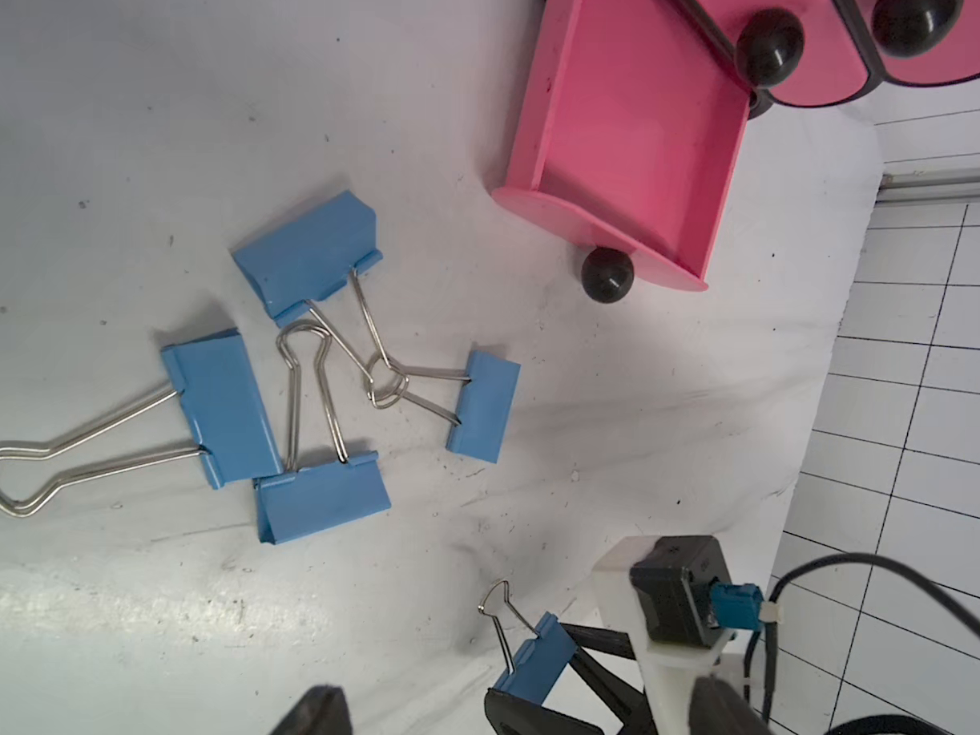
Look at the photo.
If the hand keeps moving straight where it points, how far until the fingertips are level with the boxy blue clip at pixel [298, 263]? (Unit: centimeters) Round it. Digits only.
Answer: 14
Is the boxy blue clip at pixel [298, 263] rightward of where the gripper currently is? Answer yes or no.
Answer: no
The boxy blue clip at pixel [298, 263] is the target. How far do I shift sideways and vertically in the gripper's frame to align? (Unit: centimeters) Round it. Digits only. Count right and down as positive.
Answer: -7, -4
